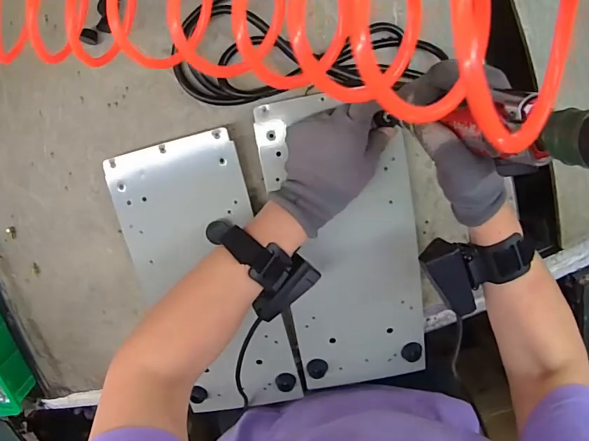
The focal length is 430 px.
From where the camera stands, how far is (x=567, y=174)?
0.48 metres

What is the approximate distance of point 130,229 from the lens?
1.483ft

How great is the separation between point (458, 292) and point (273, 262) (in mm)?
161

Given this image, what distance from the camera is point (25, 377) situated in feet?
1.70

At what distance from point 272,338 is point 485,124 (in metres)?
0.40

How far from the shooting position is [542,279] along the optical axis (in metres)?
0.32

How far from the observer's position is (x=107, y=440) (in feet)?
0.80

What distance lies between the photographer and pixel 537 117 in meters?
0.16

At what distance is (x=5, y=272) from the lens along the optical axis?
1.636ft

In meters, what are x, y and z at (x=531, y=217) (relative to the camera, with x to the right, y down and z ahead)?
(0.483, 0.005, 0.782)

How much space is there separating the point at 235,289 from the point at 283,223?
0.07 meters

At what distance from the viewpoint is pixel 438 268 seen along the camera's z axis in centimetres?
33.7

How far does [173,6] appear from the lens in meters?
0.24

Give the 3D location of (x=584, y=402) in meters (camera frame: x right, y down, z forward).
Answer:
(0.229, 0.149, 0.260)

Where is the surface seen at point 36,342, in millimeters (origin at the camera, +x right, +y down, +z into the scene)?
(-366, 185, 521)
